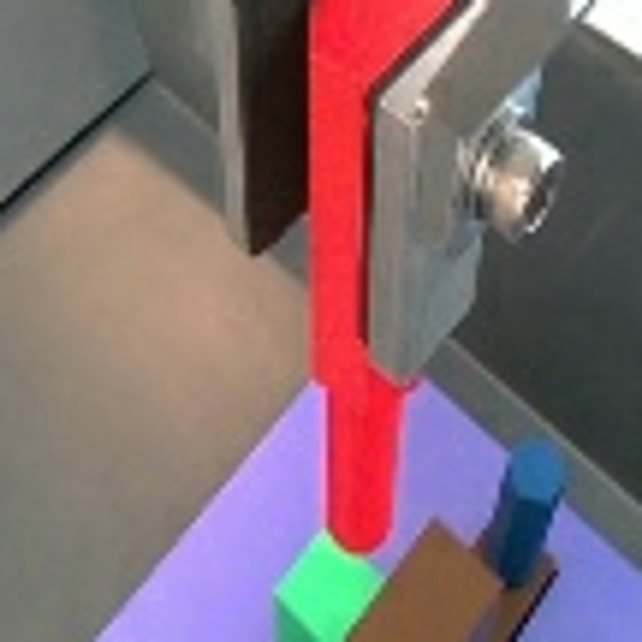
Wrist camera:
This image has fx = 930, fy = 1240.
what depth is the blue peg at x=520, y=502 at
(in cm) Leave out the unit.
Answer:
34.4
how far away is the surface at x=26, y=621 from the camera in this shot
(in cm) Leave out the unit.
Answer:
43.8
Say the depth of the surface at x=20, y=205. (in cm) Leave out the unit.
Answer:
56.9
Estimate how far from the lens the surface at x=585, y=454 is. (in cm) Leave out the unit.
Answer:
48.8
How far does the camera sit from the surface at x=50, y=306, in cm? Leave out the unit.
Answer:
53.2
